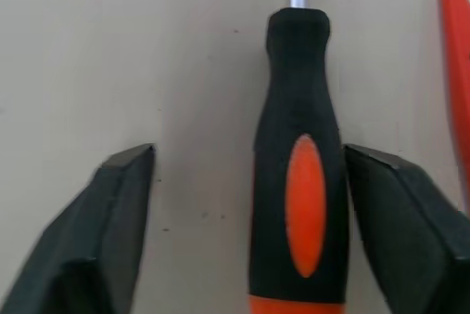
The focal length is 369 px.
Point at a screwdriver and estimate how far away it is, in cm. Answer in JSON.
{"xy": [299, 193], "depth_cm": 8.5}
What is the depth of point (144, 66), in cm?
11.5
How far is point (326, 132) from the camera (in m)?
0.090
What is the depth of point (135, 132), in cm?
10.9
